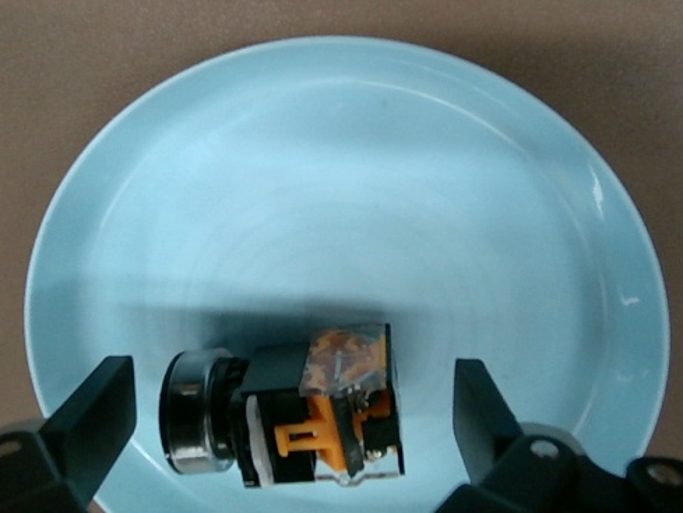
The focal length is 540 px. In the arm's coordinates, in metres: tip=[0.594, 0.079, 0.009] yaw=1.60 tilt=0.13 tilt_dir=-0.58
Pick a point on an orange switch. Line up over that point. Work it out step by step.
Orange switch: at (317, 408)
Spot straight below the gripper: (294, 388)
Error right in the picture: about 0.009 m
Error up in the picture: about 0.006 m, after correcting for the viewing angle (in raw pixels, the point is below the landing spot)
Picture right, in the arm's axes = (cos(yaw), sin(yaw)) = (cos(1.60), sin(1.60)) = (-0.029, 1.000)
Picture up, in the arm's axes = (-sin(yaw), cos(yaw)) = (-1.000, -0.029)
Move = error right * picture right + error up * picture up = 0.009 * (-0.029, 1.000) + 0.006 * (-1.000, -0.029) = (-0.006, 0.009) m
New position = tip + move = (0.594, 0.079) + (-0.006, 0.009) = (0.588, 0.088) m
Distance to move = sqrt((-0.006)^2 + 0.009^2) = 0.011 m
Already lined up (within 0.02 m)? 0.011 < 0.02, so yes
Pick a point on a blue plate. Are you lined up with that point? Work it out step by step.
Blue plate: at (338, 179)
Spot straight below the gripper: (294, 388)
Error right in the picture: about 0.015 m
Error up in the picture: about 0.063 m
Picture right, in the arm's axes = (cos(yaw), sin(yaw)) = (cos(1.60), sin(1.60)) = (-0.029, 1.000)
Picture up, in the arm's axes = (-sin(yaw), cos(yaw)) = (-1.000, -0.029)
Move = error right * picture right + error up * picture up = 0.015 * (-0.029, 1.000) + 0.063 * (-1.000, -0.029) = (-0.063, 0.013) m
New position = tip + move = (0.594, 0.079) + (-0.063, 0.013) = (0.531, 0.092) m
Distance to move = sqrt((-0.063)^2 + 0.013^2) = 0.064 m
Lined up (within 0.02 m)? 0.064 >= 0.02, so no
